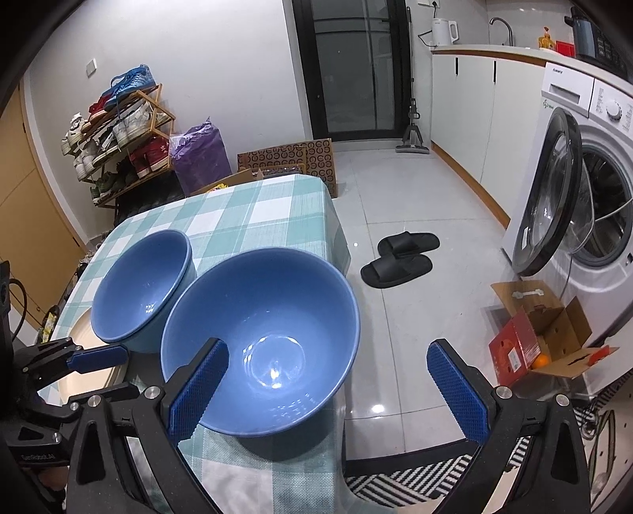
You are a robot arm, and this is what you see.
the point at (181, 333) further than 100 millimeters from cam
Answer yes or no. yes
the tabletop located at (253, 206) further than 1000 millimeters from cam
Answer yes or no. no
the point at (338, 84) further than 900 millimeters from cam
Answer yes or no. yes
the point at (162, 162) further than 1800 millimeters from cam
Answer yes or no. no
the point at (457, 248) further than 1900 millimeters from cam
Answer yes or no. no
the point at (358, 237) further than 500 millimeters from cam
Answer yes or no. yes
